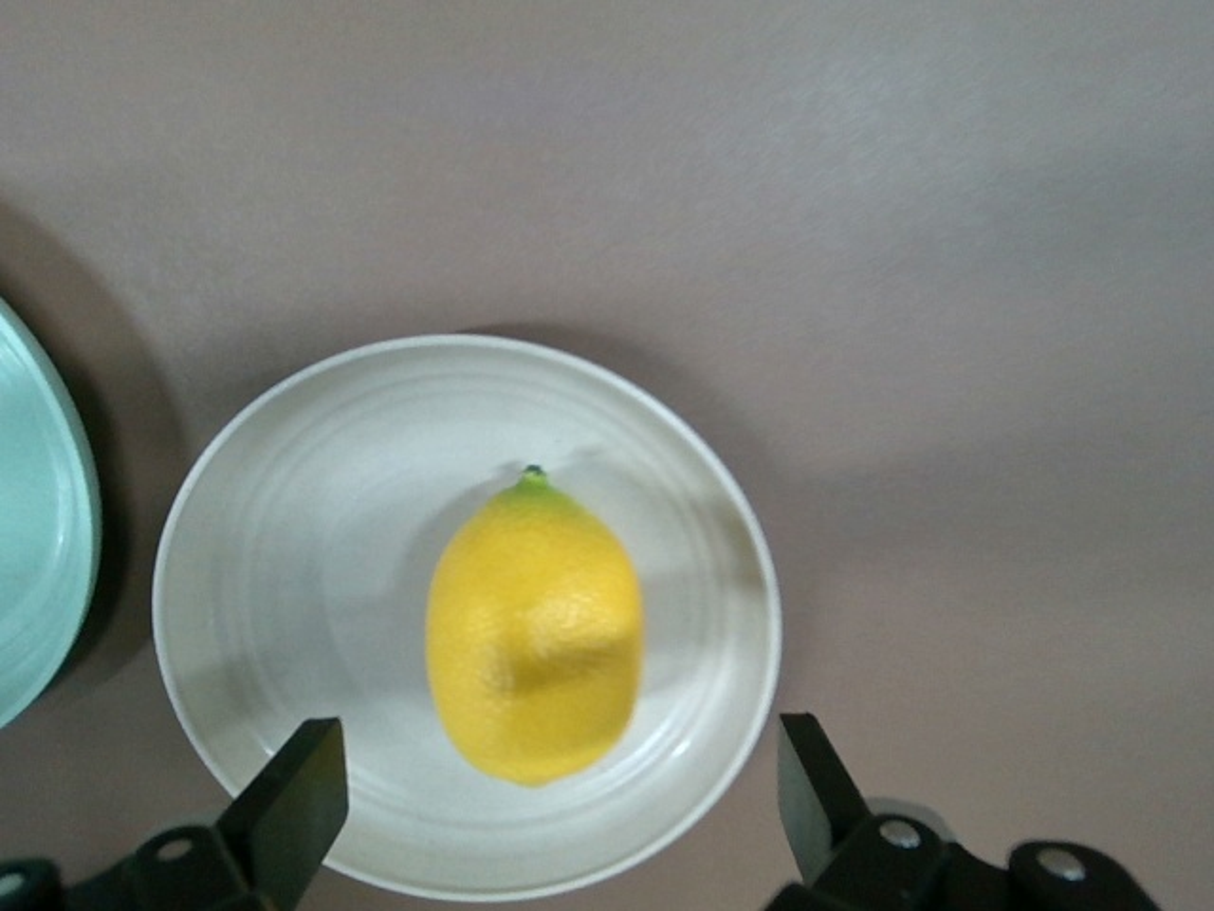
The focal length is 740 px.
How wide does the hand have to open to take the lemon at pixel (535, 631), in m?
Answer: approx. 0.060m
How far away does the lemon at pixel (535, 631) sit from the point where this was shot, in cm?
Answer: approx. 19.2cm
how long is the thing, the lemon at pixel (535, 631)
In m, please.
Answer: approx. 0.091m
